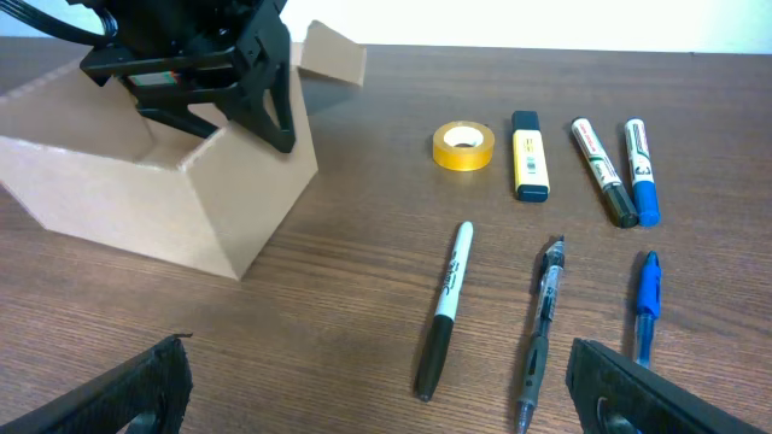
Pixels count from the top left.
Input: Between the blue-capped marker at pixel (x=644, y=188) and the tape roll at pixel (x=465, y=139), how far is it in metres? Tell me briefly.
Output: Somewhere around 0.150 metres.
Input: Looking at the picture, what's the actual width of the tape roll in metres? Tell me briefly.
Output: Close to 0.052 metres.
Input: distance from camera to the blue-capped marker at pixel (x=644, y=188) in metres? Tell me briefly.
Output: The camera is 0.301 metres from the blue-capped marker at pixel (x=644, y=188).
